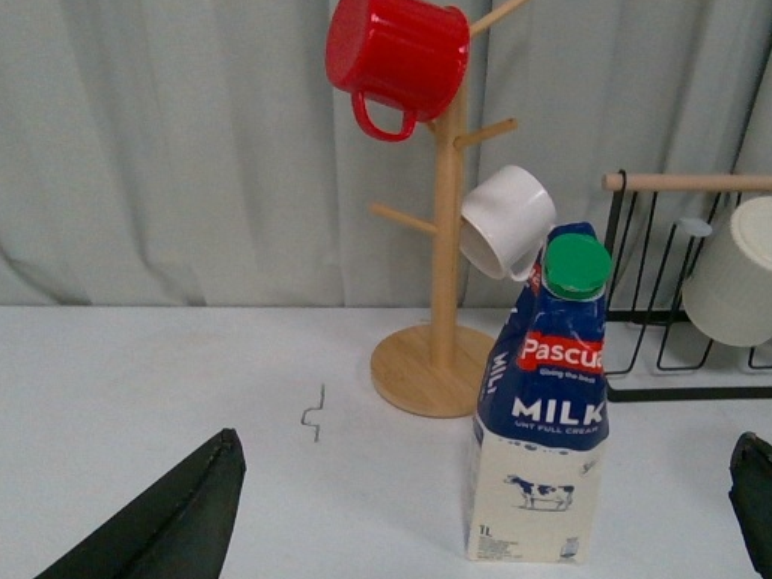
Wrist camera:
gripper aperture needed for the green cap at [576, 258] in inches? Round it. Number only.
1
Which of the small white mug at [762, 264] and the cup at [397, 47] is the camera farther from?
small white mug
